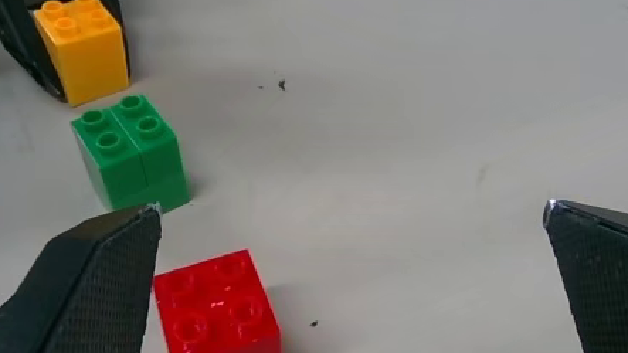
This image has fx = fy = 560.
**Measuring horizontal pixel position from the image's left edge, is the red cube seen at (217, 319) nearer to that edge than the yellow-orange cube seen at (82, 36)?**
No

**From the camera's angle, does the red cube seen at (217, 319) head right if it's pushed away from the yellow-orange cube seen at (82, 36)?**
Yes

